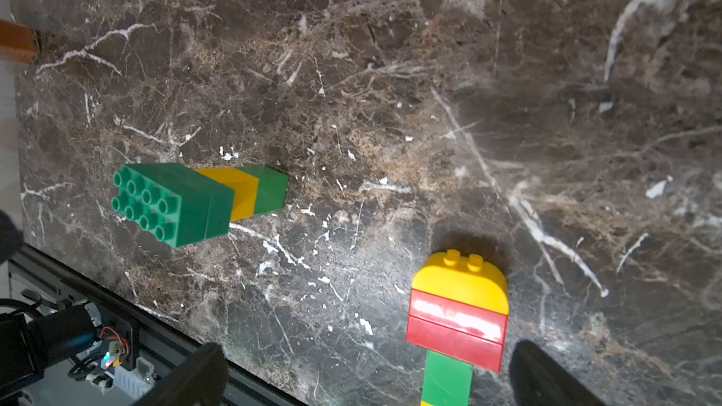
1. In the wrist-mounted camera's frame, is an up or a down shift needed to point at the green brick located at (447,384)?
Down, toward the green brick located at (447,384).
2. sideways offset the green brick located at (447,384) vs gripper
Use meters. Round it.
It comes to 0.05 m right.
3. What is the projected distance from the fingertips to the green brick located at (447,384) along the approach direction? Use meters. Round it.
Estimated 0.07 m.
